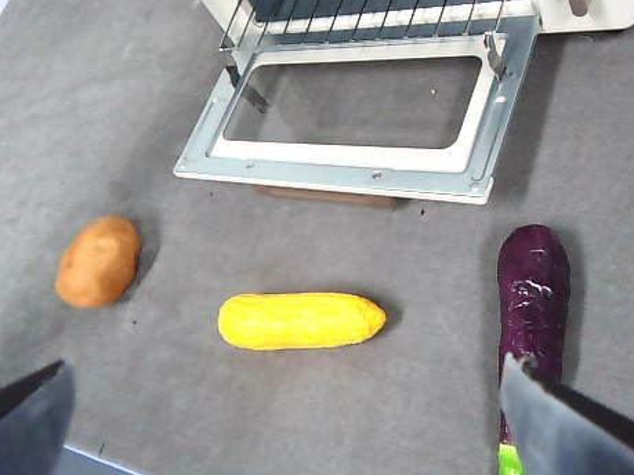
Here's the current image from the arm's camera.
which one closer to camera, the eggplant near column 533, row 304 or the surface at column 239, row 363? The eggplant near column 533, row 304.
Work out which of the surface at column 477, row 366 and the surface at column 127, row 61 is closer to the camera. The surface at column 477, row 366.
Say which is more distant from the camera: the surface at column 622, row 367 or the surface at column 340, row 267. The surface at column 340, row 267.
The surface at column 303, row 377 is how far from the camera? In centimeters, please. 47.0 centimeters.
